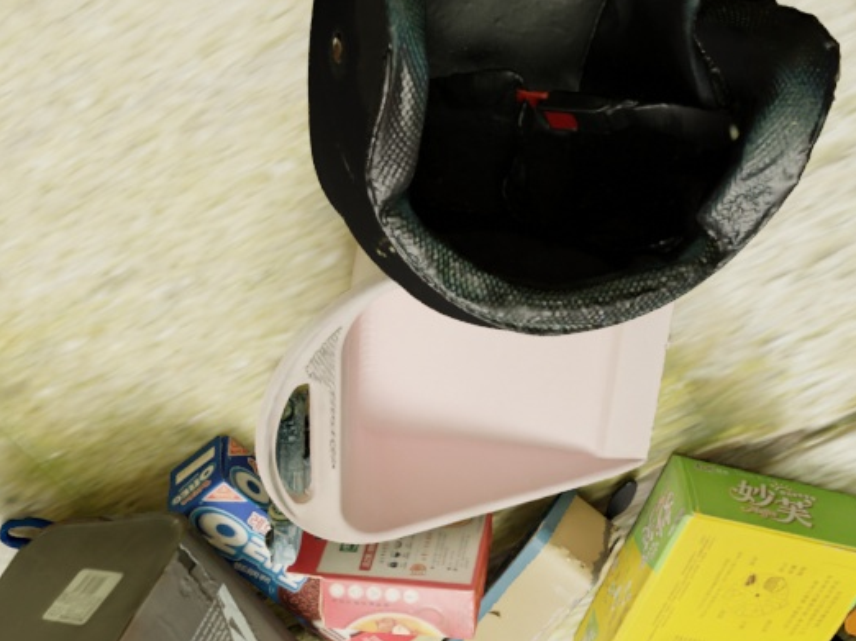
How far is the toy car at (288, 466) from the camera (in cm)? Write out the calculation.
Edges: (299, 385), (285, 571)
Actual size ≈ 12.3 cm
Apparent size = √((299 − 285)² + (571 − 385)²) = 187 px
Focal length ≈ 1500 px
Distance from the camera = focal length × actual size / apparent size = 1500 × 12.3 / 187 = 98.7 cm
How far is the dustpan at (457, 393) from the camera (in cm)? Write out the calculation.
Edges: (261, 404), (657, 404)
Actual size ≈ 24.7 cm
Apparent size = 657 − 261 = 396 px
Distance from the camera = focal length × actual size / apparent size = 1500 × 24.7 / 396 = 93.6 cm
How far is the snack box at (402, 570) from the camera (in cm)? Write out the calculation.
Edges: (287, 568), (485, 583)
Actual size ≈ 13.6 cm
Apparent size = √((485 − 287)² + (583 − 568)²) = 199 px
Distance from the camera = focal length × actual size / apparent size = 1500 × 13.6 / 199 = 102.5 cm
